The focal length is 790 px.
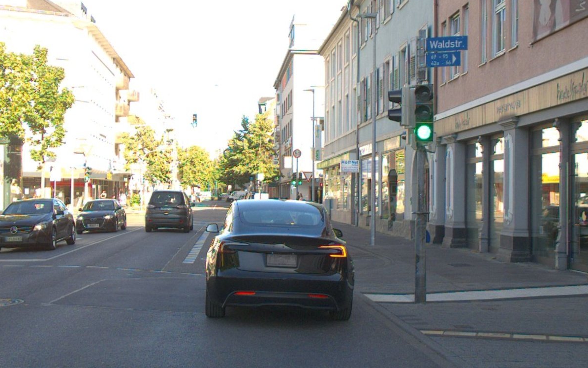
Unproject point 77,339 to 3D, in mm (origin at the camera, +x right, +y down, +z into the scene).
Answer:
(-2342, 1597, 8472)

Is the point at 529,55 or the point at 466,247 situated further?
the point at 466,247

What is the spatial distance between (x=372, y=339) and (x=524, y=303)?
3.87m

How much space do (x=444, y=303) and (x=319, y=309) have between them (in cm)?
357

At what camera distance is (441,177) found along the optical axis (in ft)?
83.9

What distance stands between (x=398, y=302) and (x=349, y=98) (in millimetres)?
33414

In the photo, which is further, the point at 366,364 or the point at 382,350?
the point at 382,350

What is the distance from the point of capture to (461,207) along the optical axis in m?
23.8

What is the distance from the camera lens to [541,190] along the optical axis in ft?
61.1

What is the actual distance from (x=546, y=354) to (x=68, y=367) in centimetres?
459

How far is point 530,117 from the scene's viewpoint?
18.2m

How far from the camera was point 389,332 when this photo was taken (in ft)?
30.4

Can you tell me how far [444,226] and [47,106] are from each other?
69.2 feet

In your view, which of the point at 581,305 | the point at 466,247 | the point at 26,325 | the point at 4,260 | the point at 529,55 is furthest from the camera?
the point at 466,247

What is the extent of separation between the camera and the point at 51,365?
7166mm

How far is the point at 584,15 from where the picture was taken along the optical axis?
15.4 m

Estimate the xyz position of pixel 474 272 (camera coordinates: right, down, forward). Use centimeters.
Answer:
(365, 170, 1624)

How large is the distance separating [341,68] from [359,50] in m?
8.12

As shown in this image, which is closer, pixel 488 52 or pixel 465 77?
pixel 488 52

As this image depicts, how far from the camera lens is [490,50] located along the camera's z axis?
68.6 ft

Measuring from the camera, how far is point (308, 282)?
29.1 feet

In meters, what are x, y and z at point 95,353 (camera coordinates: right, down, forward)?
(-1.92, 1.57, 7.61)

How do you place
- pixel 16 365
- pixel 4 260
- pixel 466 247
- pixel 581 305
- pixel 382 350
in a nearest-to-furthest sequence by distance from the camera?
pixel 16 365 < pixel 382 350 < pixel 581 305 < pixel 4 260 < pixel 466 247
